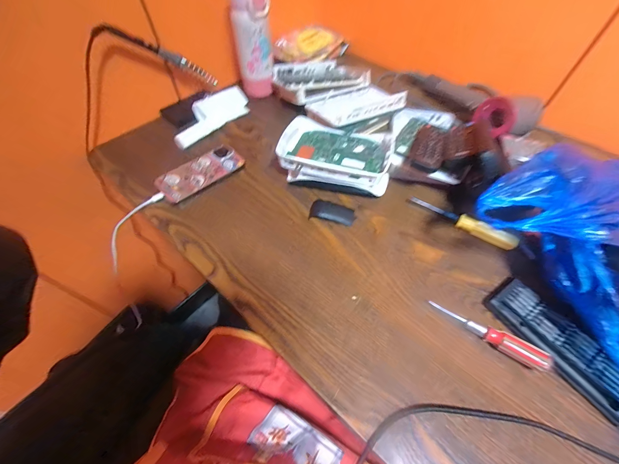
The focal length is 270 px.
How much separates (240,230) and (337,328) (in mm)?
207

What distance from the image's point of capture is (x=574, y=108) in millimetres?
667

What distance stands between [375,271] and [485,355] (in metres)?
0.16

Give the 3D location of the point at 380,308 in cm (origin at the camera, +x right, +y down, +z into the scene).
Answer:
(9.1, 9.8, 34.7)

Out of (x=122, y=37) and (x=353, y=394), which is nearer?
(x=353, y=394)

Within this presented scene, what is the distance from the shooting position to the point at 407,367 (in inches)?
12.13

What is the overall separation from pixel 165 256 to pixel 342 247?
2.051ft

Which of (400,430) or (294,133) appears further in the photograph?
(294,133)

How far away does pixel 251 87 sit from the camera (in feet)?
1.91

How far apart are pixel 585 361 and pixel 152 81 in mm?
846

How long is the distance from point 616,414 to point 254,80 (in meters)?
0.73

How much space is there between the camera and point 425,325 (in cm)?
33.5

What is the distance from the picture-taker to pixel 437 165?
403mm

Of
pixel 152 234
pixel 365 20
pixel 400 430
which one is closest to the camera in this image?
pixel 400 430

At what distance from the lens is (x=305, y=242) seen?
411 mm

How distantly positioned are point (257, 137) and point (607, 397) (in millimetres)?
603

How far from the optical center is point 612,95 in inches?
25.04

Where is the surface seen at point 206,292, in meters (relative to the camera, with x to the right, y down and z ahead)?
(-0.414, 0.243, 1.081)

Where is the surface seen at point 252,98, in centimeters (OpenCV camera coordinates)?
(-12.7, -29.6, 60.0)

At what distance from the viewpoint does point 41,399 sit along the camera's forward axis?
1.351 feet

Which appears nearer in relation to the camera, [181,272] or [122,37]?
[122,37]

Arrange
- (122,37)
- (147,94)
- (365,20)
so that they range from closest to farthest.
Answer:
(122,37), (147,94), (365,20)

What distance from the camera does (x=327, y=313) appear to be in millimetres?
343
